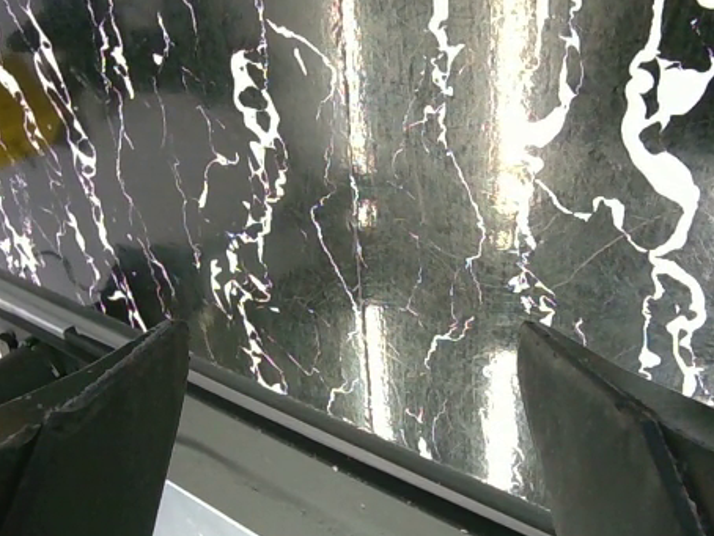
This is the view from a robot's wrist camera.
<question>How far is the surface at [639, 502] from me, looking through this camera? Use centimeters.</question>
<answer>8.5 cm.</answer>
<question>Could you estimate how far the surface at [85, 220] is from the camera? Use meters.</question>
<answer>0.416 m.</answer>
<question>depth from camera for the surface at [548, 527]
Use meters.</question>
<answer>0.301 m.</answer>
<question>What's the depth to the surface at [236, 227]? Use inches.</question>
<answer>12.8 in.</answer>
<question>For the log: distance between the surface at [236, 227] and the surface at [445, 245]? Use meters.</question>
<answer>0.124 m.</answer>
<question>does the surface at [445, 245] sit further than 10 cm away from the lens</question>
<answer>Yes.</answer>
